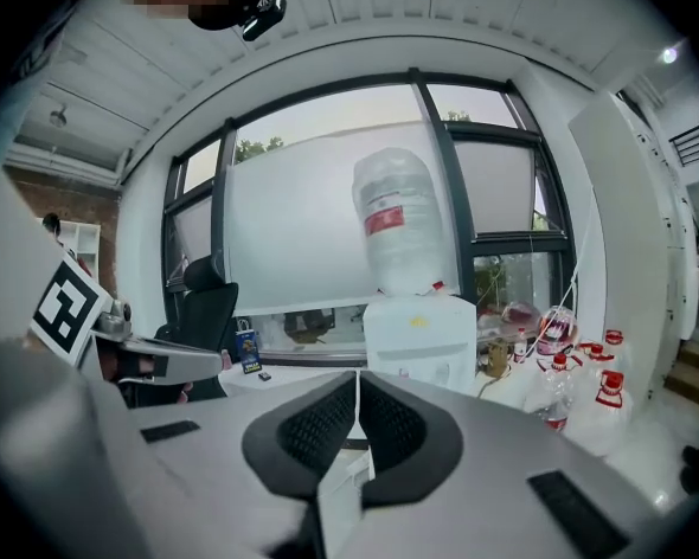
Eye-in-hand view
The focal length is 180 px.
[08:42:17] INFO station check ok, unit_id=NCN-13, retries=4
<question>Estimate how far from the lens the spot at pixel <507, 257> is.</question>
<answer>1028 millimeters</answer>
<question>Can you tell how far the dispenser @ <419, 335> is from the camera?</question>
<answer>420 millimeters</answer>
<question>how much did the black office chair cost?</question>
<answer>can't tell, the photo doesn't show what the chair cost.</answer>
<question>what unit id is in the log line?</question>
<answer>the unit id is NCN-13.</answer>
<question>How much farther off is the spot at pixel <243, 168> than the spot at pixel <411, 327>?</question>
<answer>807 millimeters</answer>
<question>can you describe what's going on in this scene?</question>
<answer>it's a fisheye view from a gripper with dark, textured fingertips, looking into a room with big dark-framed windows. a white water dispenser with a large clear bottle on top stands in front of the windows, with a black office chair off to the left. more clear bottles with red caps are grouped on the right.</answer>
